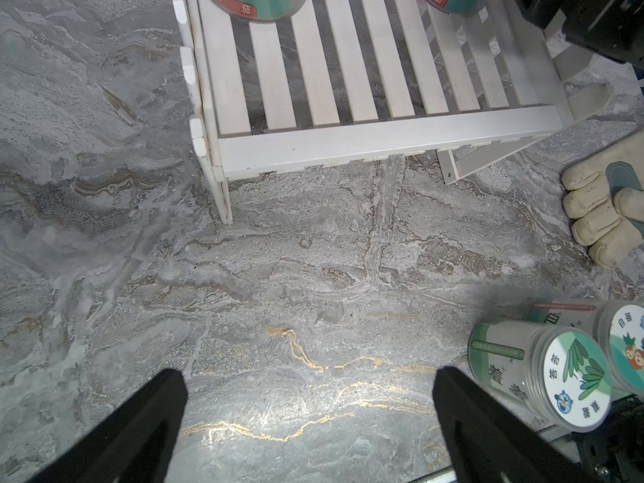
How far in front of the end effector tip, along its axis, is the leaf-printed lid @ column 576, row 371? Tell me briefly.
106 mm more.
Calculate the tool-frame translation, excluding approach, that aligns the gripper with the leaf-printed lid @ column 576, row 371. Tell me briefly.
Move the gripper 243 mm right and 133 mm down.
